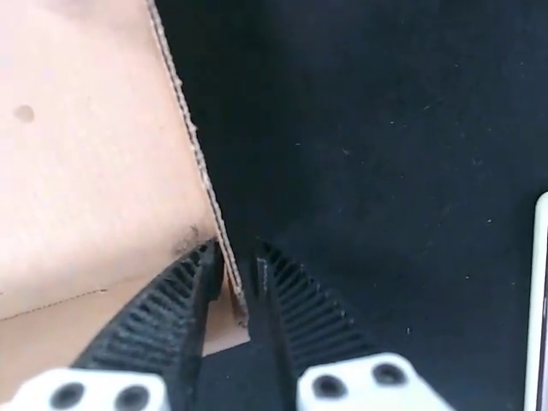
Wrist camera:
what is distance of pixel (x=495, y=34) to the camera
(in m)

0.152 m

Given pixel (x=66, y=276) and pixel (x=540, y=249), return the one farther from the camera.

pixel (x=540, y=249)

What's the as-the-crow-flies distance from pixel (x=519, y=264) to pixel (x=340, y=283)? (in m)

0.080 m

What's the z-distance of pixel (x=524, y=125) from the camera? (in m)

0.159 m

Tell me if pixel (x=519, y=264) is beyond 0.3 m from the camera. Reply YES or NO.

NO

